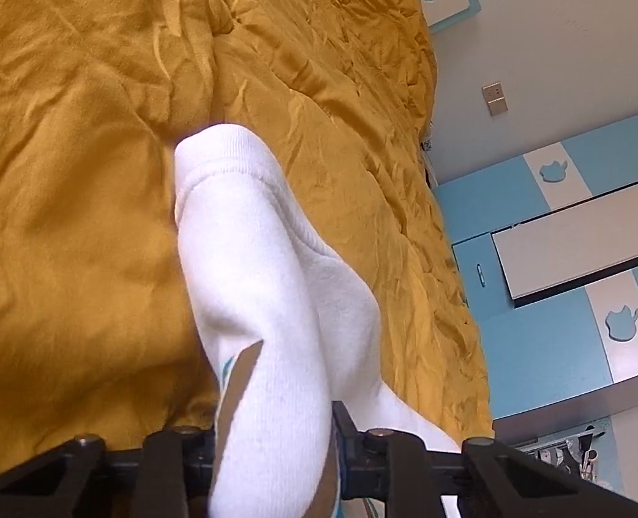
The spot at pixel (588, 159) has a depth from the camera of 69.6 inches.
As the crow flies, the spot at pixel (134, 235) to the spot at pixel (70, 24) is 3.6 inches.
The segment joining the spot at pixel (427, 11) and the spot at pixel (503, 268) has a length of 39.6 inches.
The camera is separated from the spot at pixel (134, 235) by 5.4 inches.
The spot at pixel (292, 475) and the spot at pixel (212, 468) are 0.7 inches apart.
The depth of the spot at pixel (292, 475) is 3.6 inches.
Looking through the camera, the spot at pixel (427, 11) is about 55.3 inches away.
